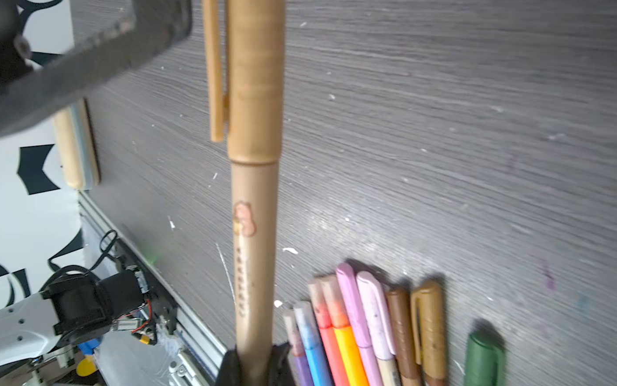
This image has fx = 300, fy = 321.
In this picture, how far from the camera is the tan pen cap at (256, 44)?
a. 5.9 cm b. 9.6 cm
a.

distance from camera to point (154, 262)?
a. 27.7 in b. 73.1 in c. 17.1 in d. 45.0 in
c.

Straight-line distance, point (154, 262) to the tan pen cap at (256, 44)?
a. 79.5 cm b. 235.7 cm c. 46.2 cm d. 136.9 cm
c.

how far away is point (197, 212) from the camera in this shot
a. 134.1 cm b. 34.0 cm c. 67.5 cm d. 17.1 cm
b.

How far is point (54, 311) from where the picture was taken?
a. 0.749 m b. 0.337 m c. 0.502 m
b.

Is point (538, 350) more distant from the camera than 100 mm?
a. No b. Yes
b.

